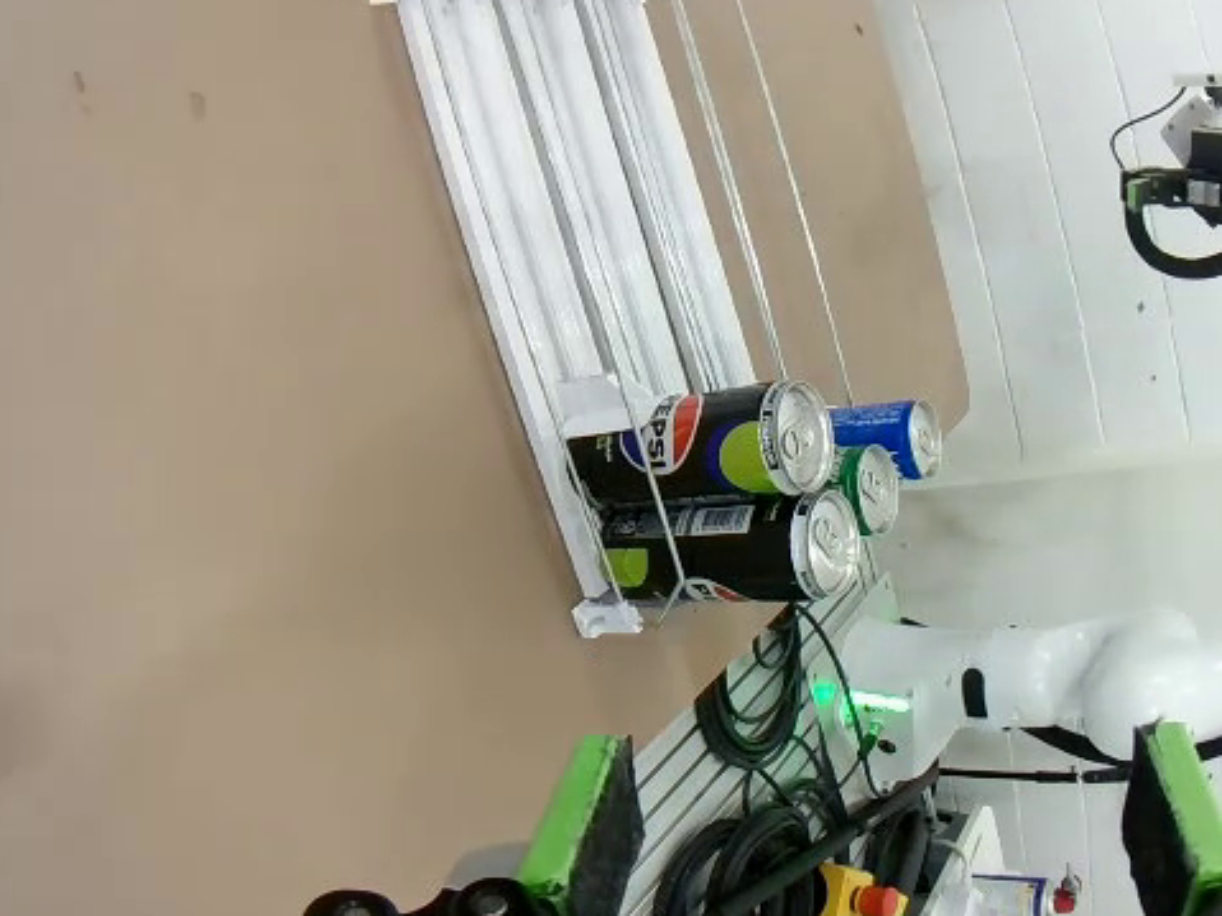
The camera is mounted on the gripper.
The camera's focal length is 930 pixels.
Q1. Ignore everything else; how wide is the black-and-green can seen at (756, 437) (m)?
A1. 0.049 m.

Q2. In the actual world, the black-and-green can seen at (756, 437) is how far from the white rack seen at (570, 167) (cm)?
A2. 21.8 cm.

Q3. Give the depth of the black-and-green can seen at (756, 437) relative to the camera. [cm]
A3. 41.9 cm.

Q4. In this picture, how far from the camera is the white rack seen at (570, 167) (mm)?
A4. 518 mm.

